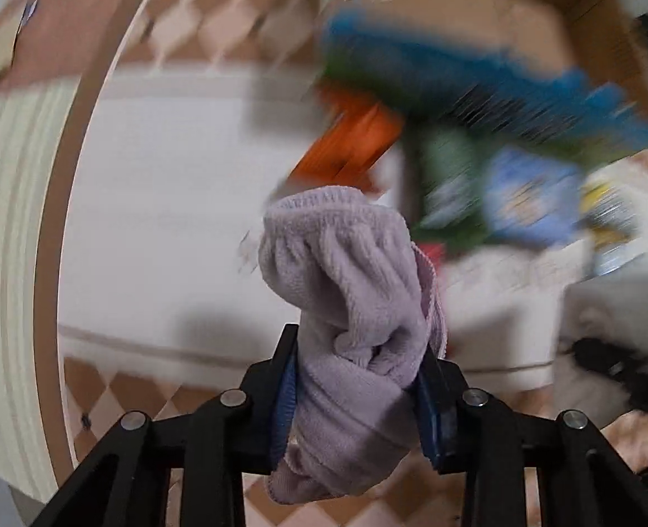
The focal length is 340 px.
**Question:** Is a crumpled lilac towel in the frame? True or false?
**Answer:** true

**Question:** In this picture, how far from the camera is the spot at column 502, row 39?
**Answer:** 263 mm

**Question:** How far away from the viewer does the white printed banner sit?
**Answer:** no white printed banner visible

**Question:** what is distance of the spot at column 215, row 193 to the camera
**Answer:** 241 mm

